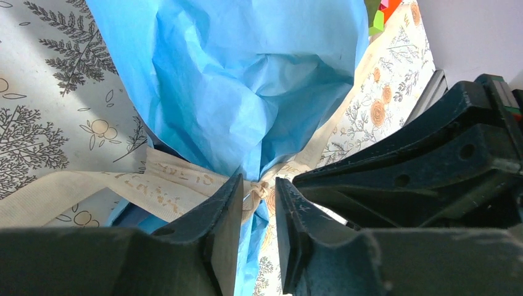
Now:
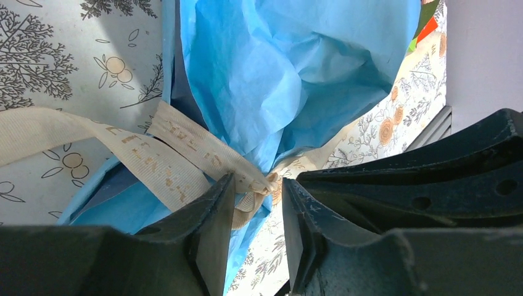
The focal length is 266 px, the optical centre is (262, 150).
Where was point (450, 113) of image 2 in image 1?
[443, 76]
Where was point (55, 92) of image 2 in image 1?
[54, 164]
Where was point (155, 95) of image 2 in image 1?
[141, 142]
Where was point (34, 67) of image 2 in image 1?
[32, 148]
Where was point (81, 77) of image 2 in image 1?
[72, 145]
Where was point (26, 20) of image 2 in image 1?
[16, 111]
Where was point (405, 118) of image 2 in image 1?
[395, 95]
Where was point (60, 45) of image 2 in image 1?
[49, 123]
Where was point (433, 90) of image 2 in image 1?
[418, 59]
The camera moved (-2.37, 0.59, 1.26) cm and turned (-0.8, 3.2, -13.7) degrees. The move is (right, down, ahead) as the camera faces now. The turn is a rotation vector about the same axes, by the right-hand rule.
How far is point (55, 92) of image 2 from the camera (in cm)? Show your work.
Same point in image 1: (54, 164)
Lens distortion: small
Corrected for the turn = (54, 164) rotated by (0.8, -3.2, 13.7) degrees = (32, 107)
Disparity in x = 32 - 55 = -23 px
Pixels from centre = 32 - 262 = -230 px
Depth = (focal length * move right - pixels from centre * move ahead) / disparity = (266 * (-2.37) - (-230) * 1.26) / (-23) = (-630.42 - (-289.8)) / (-23) = -340.62 / (-23) = 14.8 cm
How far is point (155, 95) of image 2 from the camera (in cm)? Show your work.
Same point in image 1: (141, 142)
Lens distortion: small
Corrected for the turn = (141, 142) rotated by (0.8, -3.2, 13.7) degrees = (129, 107)
Disparity in x = 129 - 155 = -26 px
Pixels from centre = 129 - 262 = -133 px
Depth = (focal length * move right - pixels from centre * move ahead) / disparity = (266 * (-2.37) - (-133) * 1.26) / (-26) = (-630.42 - (-167.58)) / (-26) = -462.84 / (-26) = 17.8 cm
